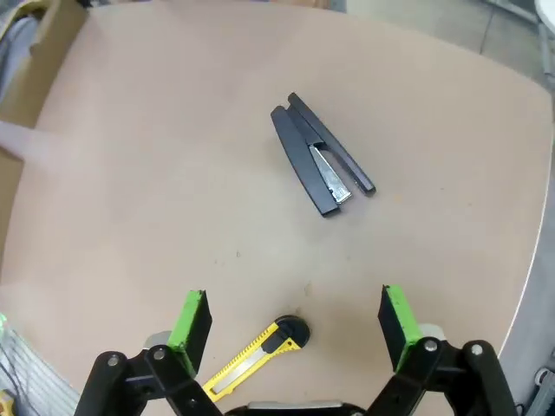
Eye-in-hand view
Depth-wise, which is further back, the spot at (42,160) or the yellow utility knife @ (252,351)?
Answer: The spot at (42,160) is farther.
Compute the depth of the spot at (488,77) in camera coordinates. No need to be exact.
Answer: It's about 275mm away.
Verify: the spot at (408,177) has smaller depth from the camera than the spot at (521,41). Return a boolean.
Answer: true
Is the spot at (394,168) more than 500mm from where the picture was taken? Return a boolean.
Answer: false
Find the depth of the spot at (368,392). No need to be exact.
Answer: 268mm, roughly.
